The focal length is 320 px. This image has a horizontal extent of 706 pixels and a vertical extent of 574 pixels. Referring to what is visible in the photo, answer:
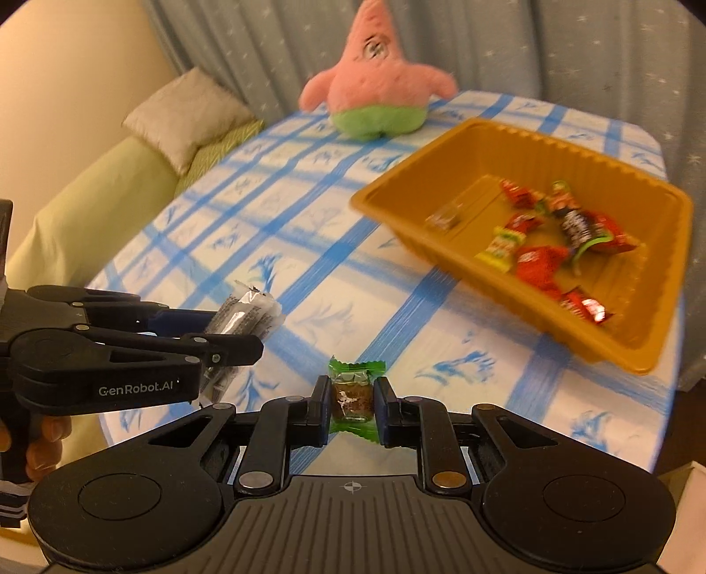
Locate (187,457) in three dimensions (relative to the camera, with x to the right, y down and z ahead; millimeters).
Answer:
(-36, 33, 60)

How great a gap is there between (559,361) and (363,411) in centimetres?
16.5

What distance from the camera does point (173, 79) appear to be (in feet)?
3.990

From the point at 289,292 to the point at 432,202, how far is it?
6.94 inches

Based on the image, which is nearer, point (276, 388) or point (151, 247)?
point (276, 388)

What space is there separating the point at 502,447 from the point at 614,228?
0.267 metres

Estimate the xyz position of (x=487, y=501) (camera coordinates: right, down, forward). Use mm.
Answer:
(25, 36, 49)

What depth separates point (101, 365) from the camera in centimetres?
9.5

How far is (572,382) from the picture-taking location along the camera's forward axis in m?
0.194

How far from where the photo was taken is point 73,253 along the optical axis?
3.168 feet

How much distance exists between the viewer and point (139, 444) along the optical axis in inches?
2.38

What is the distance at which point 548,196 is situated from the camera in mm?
306

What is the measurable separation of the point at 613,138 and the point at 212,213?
690mm

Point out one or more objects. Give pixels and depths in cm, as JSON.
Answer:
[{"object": "cushion", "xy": [185, 115], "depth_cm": 105.5}, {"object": "small green-wrapped candy", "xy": [353, 391], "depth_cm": 13.8}]

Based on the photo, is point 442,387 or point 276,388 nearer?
point 442,387

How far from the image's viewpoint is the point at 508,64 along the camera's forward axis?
47.9 cm

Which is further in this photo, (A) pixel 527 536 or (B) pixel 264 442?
(B) pixel 264 442

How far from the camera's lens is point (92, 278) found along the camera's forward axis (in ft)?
3.448
